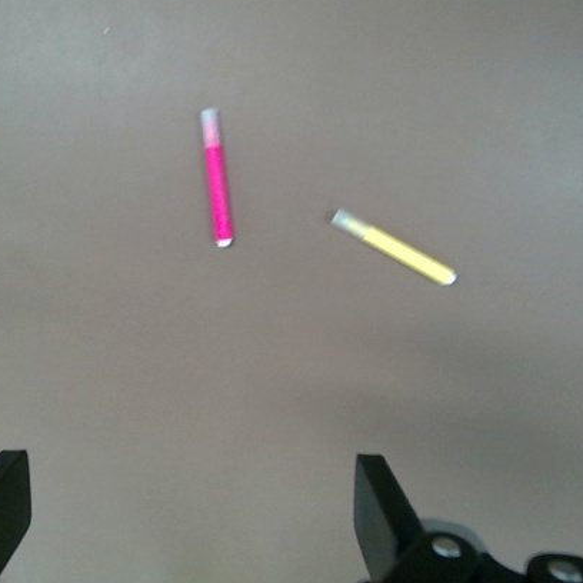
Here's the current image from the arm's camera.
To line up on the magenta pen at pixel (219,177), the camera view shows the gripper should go up.
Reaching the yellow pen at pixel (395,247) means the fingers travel 17.1 centimetres right, 3.4 centimetres up and 38.3 centimetres forward.
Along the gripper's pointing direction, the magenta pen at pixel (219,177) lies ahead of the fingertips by 39.7 centimetres.
